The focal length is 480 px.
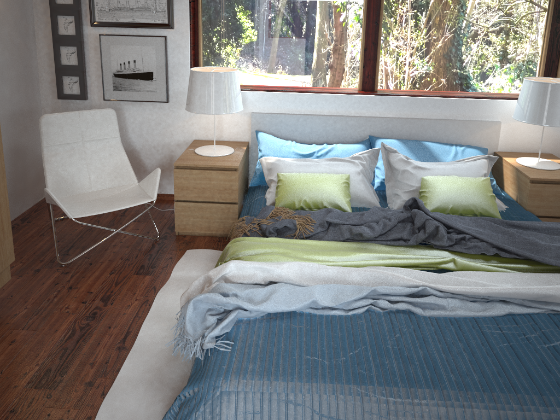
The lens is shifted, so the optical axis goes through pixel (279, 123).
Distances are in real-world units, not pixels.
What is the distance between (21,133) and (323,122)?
2217mm

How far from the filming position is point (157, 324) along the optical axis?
7.50ft

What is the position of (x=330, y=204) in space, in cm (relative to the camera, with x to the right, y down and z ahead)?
(30, 49, 287)

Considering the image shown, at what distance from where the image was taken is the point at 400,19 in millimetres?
3592

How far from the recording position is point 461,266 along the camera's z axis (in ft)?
7.31

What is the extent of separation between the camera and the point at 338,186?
9.63 ft

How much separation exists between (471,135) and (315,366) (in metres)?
2.45

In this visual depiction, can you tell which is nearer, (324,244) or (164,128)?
(324,244)

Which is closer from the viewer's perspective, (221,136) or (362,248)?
(362,248)

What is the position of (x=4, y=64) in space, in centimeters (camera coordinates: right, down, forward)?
(-187, -40, 324)

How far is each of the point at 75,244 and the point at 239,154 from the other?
1.21 meters

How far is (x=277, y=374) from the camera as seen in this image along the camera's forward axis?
161 cm

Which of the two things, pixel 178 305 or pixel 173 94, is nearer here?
pixel 178 305

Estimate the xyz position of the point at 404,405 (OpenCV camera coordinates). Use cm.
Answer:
(39, 89, 151)

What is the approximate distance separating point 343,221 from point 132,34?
2.14 meters

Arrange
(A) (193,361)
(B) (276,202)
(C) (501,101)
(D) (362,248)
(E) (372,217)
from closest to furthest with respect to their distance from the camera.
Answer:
1. (A) (193,361)
2. (D) (362,248)
3. (E) (372,217)
4. (B) (276,202)
5. (C) (501,101)

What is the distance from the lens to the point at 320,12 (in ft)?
11.8

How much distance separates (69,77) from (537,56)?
3.56 meters

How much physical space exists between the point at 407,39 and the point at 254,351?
263 cm

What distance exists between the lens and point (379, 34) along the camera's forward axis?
3606 mm

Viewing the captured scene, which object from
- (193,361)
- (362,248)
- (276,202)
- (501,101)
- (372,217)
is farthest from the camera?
(501,101)

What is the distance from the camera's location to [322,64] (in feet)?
12.1

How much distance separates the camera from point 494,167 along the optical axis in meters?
3.60
